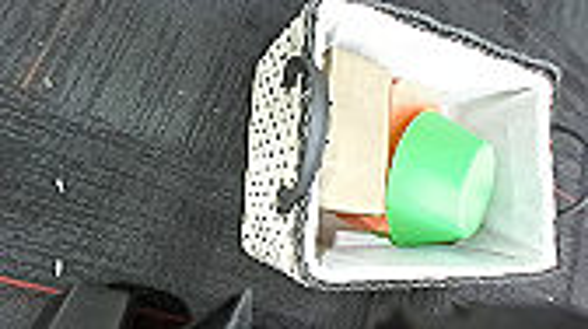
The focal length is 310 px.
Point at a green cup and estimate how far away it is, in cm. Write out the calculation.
Position in the image: (442, 169)
Edge pixels: (439, 117), (439, 239)
Size in the image = 239 - 117 = 122 px
True size ≈ 16.4 cm
Depth = focal length * true size / size in the image = 310 * 16.4 / 122 = 41.7 cm
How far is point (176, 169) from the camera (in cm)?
40.5
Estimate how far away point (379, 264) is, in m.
0.33
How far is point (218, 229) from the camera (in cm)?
42.0
